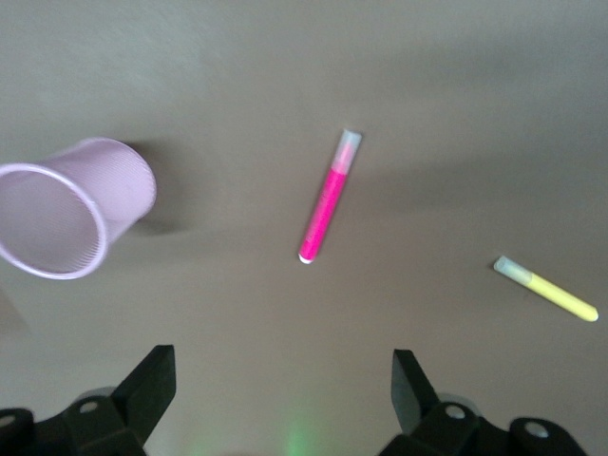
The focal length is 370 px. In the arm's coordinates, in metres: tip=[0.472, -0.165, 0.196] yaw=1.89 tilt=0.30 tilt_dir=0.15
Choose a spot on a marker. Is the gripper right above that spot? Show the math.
Marker: pixel (326, 204)
Spot straight below the gripper: (306, 215)
Offset right in the picture ≈ 0.019 m
Offset up in the picture ≈ 0.014 m
Picture right, in the arm's axes = (cos(yaw), sin(yaw)) = (cos(1.89), sin(1.89)) = (-0.314, 0.949)
Picture up, in the arm's axes = (-sin(yaw), cos(yaw)) = (-0.949, -0.314)
Move = offset right × picture right + offset up × picture up = 0.019 × (-0.314, 0.949) + 0.014 × (-0.949, -0.314) = (-0.019, 0.014) m
New position = tip + move = (0.472, -0.165) + (-0.019, 0.014) = (0.453, -0.151) m
Distance to move = √((-0.019)² + 0.014²) = 0.024 m
Lined up (within 0.02 m)? 0.024 ≥ 0.02, so no
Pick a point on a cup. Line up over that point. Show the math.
Cup: pixel (66, 204)
Spot straight below the gripper: (306, 215)
Offset right in the picture ≈ -0.218 m
Offset up in the picture ≈ 0.020 m
Picture right, in the arm's axes = (cos(yaw), sin(yaw)) = (cos(1.89), sin(1.89)) = (-0.314, 0.949)
Picture up, in the arm's axes = (-sin(yaw), cos(yaw)) = (-0.949, -0.314)
Move = offset right × picture right + offset up × picture up = -0.218 × (-0.314, 0.949) + 0.020 × (-0.949, -0.314) = (0.049, -0.213) m
New position = tip + move = (0.472, -0.165) + (0.049, -0.213) = (0.521, -0.378) m
Distance to move = √(0.049² + (-0.213)²) = 0.219 m
Lined up before moving (within 0.02 m)? 0.219 ≥ 0.02, so no
